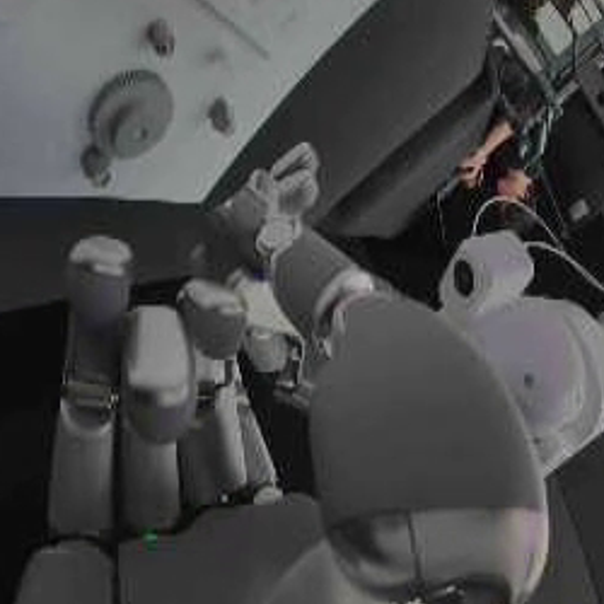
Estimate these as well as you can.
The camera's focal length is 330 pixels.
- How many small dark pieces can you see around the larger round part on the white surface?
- Three small pieces
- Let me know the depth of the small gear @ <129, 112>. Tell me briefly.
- Around 18.0 cm.
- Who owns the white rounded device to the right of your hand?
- I can't tell who owns it from this photo.
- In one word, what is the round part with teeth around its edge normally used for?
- Transmission
